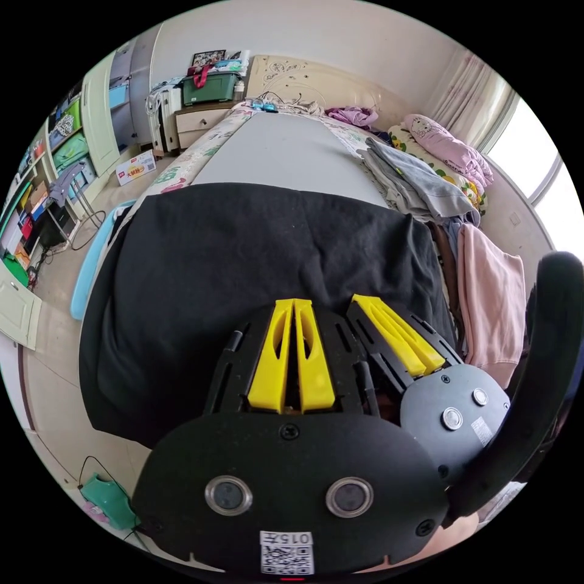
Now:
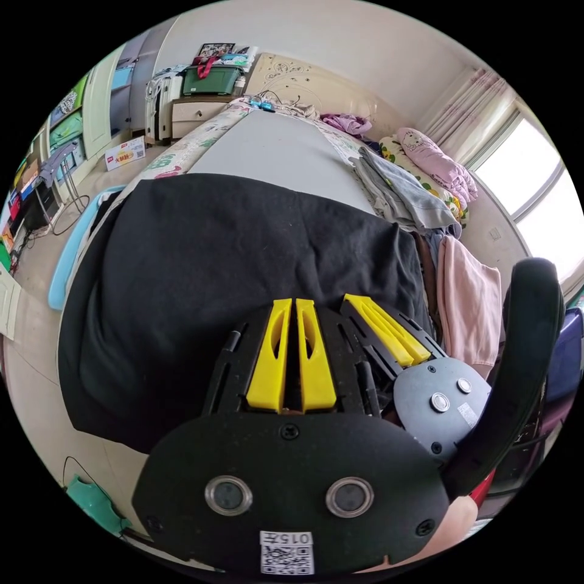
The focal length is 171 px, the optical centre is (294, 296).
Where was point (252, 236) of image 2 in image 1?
[253, 241]
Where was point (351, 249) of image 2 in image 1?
[360, 246]
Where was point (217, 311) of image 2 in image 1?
[219, 319]
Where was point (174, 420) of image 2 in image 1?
[179, 421]
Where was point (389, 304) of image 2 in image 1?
[403, 303]
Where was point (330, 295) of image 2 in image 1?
[336, 297]
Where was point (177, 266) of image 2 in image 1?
[182, 276]
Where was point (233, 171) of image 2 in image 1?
[236, 177]
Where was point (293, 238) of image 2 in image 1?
[296, 239]
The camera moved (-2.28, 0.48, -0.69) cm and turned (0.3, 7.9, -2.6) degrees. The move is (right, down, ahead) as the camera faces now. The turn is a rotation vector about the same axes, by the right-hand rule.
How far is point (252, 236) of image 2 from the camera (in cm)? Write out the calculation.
Match in image 1: (253, 241)
Lens distortion: small
With the camera's turn undone = (253, 241) rotated by (-0.3, -7.9, 2.6) degrees = (230, 237)
Parallax in x = 230 − 252 = -22 px
Pixels from centre = 230 − 294 = -64 px
Depth = (focal length × move right − pixels from centre × move ahead) ÷ parallax = (171 × (-2.28) − (-64) × (-0.69)) ÷ (-22) = (-389.88 − 44.16) ÷ (-22) = -434.04 ÷ (-22) = 19.7 cm
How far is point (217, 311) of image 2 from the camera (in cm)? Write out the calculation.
Match in image 1: (219, 319)
Lens distortion: small
With the camera's turn undone = (219, 319) rotated by (-0.3, -7.9, 2.6) degrees = (188, 317)
Parallax in x = 188 − 217 = -29 px
Pixels from centre = 188 − 294 = -106 px
Depth = (focal length × move right − pixels from centre × move ahead) ÷ parallax = (171 × (-2.28) − (-106) × (-0.69)) ÷ (-29) = (-389.88 − 73.14) ÷ (-29) = -463.02 ÷ (-29) = 16.0 cm
